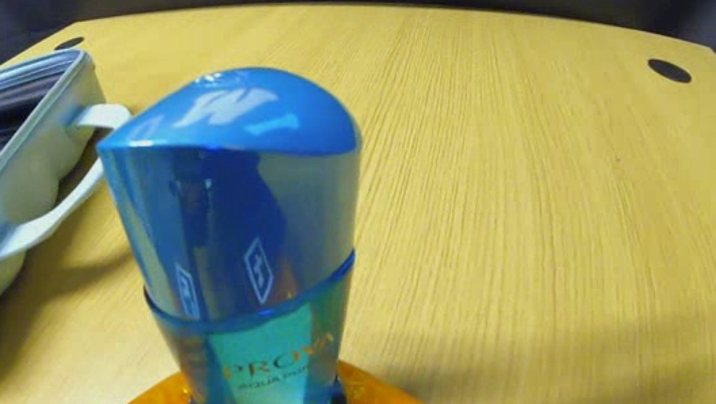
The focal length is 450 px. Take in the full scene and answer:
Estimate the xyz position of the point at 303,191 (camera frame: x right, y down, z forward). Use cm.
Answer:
(-0.8, -0.2, 6.3)

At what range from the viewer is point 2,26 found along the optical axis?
0.662 metres

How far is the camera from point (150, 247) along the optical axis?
62 millimetres

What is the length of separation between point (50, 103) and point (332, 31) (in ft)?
1.087

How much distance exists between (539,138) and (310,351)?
0.264 meters

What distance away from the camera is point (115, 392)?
161 mm

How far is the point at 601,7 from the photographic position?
0.485m

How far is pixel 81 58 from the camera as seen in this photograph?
286 mm

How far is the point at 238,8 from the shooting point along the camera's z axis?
0.585m

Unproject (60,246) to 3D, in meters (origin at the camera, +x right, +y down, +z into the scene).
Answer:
(-0.191, 0.036, 0.233)

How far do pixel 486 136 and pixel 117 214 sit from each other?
0.261 m

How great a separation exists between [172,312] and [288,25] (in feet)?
1.700

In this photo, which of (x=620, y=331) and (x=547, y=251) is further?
(x=547, y=251)

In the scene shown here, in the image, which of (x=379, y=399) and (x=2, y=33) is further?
(x=2, y=33)

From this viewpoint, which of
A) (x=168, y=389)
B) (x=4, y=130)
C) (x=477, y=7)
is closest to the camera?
(x=168, y=389)

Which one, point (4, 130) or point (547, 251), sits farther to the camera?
point (4, 130)

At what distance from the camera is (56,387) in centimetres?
15.9

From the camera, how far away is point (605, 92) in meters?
0.342

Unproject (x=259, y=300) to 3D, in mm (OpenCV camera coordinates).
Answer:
(-16, 18, 68)

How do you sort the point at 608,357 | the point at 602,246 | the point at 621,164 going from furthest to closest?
1. the point at 621,164
2. the point at 602,246
3. the point at 608,357

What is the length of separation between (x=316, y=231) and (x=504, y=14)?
22.04 inches

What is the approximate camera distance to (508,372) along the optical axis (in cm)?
16.8

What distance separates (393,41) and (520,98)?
0.172 metres
